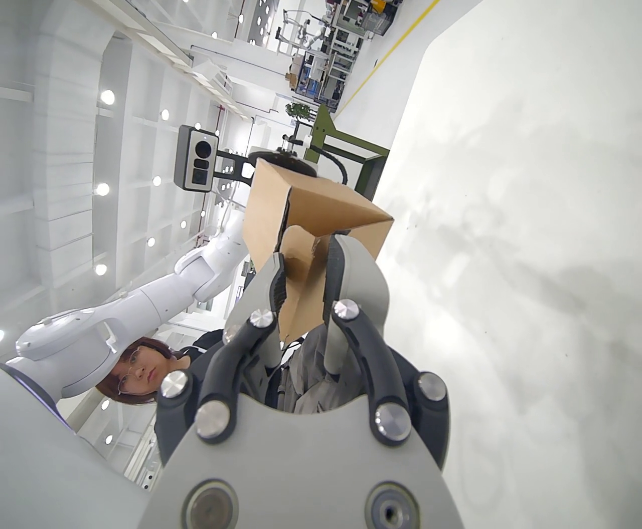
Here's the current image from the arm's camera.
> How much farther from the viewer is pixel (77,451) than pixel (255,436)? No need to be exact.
about 19 cm
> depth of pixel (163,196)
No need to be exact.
about 501 cm
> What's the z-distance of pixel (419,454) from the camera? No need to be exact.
about 5 cm
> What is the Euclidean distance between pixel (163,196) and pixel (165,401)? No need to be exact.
about 594 cm
